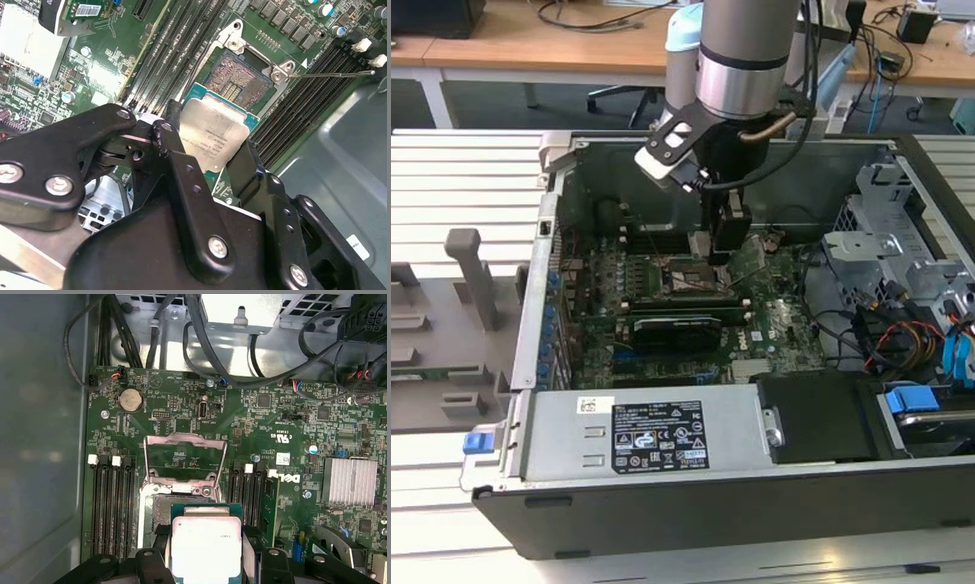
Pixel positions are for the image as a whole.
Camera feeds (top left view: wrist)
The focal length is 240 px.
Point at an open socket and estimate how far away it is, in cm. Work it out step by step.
Position in the image: (237, 78)
Opposite edges: (213, 66), (262, 100)
Size in the image = √((262 - 213)² + (100 - 66)²) = 60 px
Actual size ≈ 5.4 cm
Depth = focal length × actual size / size in the image = 240 × 5.4 / 60 = 21.6 cm
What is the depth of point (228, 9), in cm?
18.3
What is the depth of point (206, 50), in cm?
19.6
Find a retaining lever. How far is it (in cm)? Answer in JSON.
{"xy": [326, 74], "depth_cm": 20.1}
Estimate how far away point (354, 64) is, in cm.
19.7
